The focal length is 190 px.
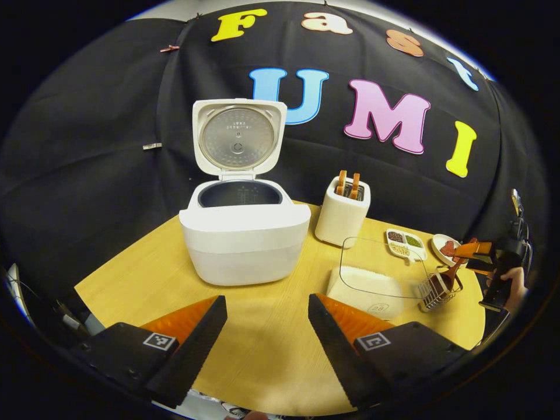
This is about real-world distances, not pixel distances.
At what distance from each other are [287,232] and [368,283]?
252 mm

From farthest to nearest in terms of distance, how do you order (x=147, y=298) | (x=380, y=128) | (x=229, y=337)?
(x=380, y=128) → (x=147, y=298) → (x=229, y=337)

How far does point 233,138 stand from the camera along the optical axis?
16.89 inches

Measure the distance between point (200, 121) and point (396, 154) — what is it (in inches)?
26.54

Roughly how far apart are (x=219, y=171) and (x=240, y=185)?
73 millimetres

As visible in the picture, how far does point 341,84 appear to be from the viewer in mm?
521

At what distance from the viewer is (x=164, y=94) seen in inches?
23.64

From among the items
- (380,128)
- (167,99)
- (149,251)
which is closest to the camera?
(149,251)

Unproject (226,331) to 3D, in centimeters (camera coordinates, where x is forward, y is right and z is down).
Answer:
(24.9, -8.9, 23.9)

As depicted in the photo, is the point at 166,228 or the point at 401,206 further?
the point at 401,206

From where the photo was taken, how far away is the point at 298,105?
1.995 feet

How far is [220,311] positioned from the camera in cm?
12.1

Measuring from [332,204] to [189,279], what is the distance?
0.390 metres

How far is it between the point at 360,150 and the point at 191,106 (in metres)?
0.764

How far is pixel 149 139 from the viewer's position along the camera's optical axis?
2.225 ft

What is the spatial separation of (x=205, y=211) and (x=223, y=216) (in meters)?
0.035

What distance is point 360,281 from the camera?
0.358 m

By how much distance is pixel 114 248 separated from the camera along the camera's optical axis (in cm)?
63.6

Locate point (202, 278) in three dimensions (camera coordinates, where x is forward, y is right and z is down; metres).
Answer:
(0.310, -0.145, 0.148)

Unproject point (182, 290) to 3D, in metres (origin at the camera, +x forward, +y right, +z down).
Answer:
(0.309, -0.197, 0.188)

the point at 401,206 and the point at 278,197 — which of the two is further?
the point at 401,206

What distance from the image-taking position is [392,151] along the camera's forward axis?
588 millimetres

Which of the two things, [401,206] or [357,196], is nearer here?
[357,196]
